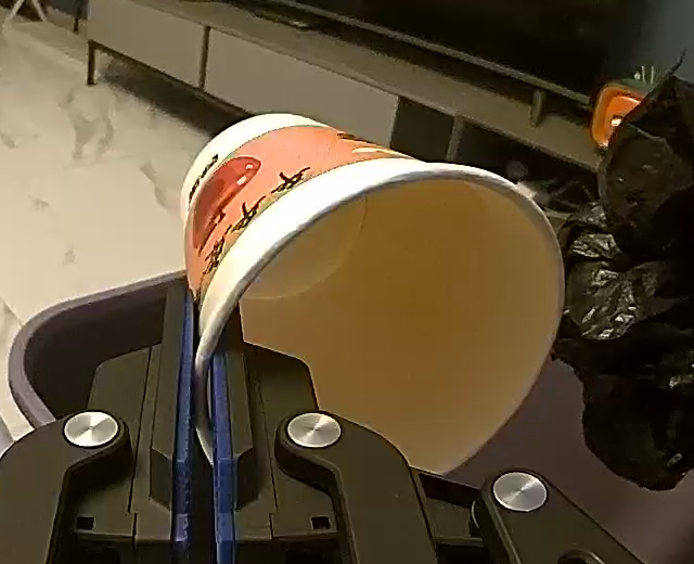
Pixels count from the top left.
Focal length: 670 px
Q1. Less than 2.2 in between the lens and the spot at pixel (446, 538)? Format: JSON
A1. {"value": false}

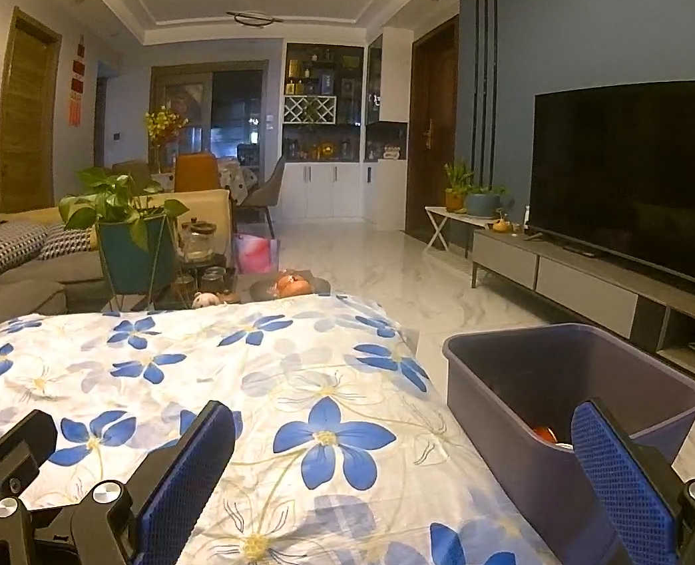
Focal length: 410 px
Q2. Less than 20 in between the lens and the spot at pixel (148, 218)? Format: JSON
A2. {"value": false}

